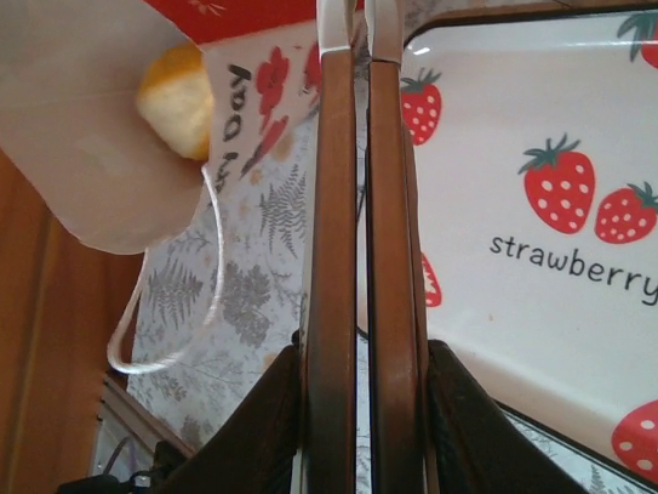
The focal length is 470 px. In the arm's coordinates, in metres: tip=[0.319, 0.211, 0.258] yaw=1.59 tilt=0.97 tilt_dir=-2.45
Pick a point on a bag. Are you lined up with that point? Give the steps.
Bag: pixel (72, 94)
Where the gripper would land if lowered straight down: (643, 330)
Gap right in the image ≈ -0.322 m
Gap up in the image ≈ 0.182 m
Image right, in the arm's axes = (cos(yaw), sin(yaw)) = (cos(1.59), sin(1.59)) = (-0.019, 1.000)
Image up, in the arm's axes = (-sin(yaw), cos(yaw)) = (-1.000, -0.019)
Move = gap right × image right + gap up × image up = -0.322 × (-0.019, 1.000) + 0.182 × (-1.000, -0.019) = (-0.176, -0.325) m
New position = tip + move = (0.319, 0.211) + (-0.176, -0.325) = (0.143, -0.114) m
Length of the move = √((-0.176)² + (-0.325)²) = 0.370 m
Lined up (within 0.02 m)? 0.370 ≥ 0.02, so no
